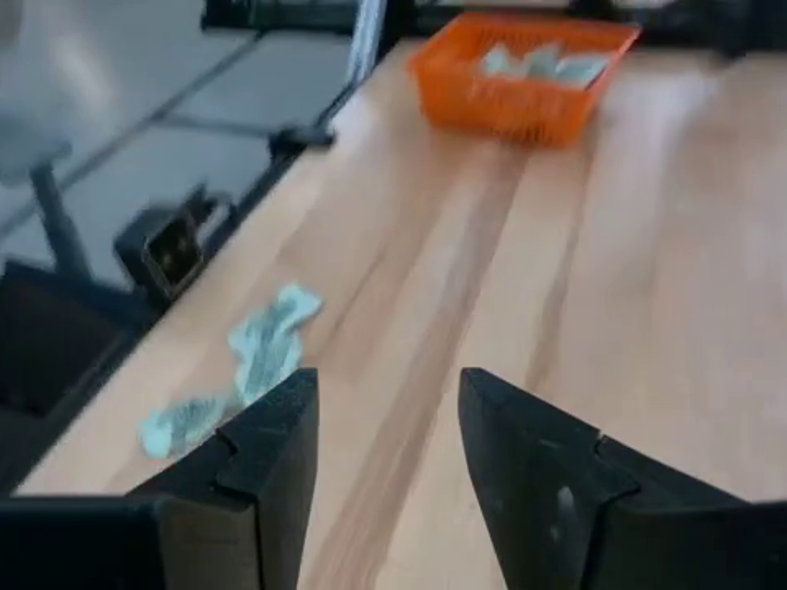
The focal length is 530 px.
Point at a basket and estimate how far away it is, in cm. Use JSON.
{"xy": [527, 108], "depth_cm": 40.5}
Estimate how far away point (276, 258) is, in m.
0.371
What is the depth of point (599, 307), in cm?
30.4
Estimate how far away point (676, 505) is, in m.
0.056
